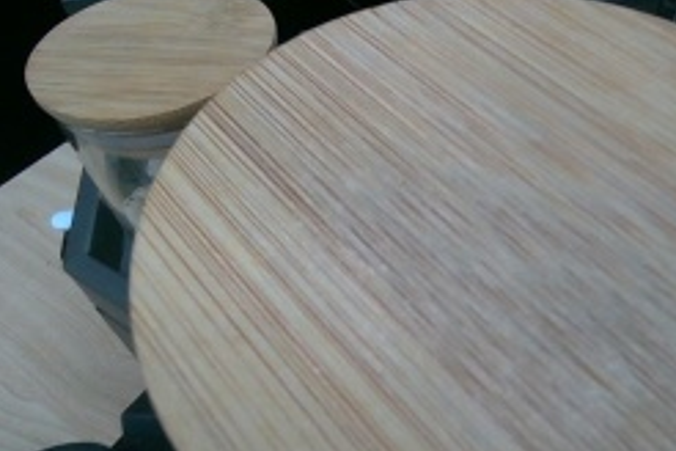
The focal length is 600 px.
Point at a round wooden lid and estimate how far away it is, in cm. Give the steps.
Location: (144, 56)
Opposite edges: (29, 80), (273, 39)
Span in pixels = √((273 − 29)² + (80 − 39)²) = 247 px
Physical span ≈ 6.5 cm
Depth = focal length × physical span / span in pixels = 600 × 6.5 / 247 = 15.8 cm
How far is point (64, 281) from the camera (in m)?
0.389
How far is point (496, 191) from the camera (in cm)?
7.2
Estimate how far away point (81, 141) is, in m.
0.157
